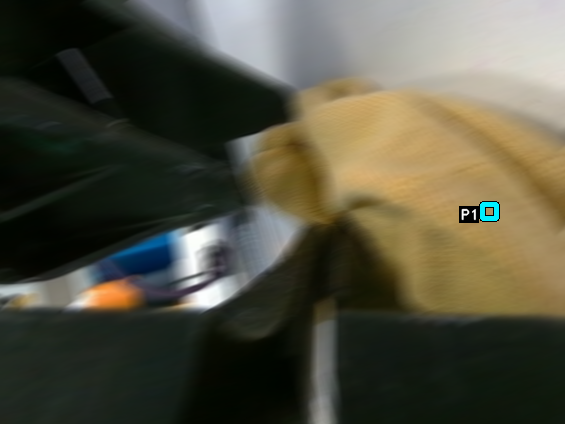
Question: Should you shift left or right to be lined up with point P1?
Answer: Right

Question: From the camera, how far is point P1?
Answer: 64mm

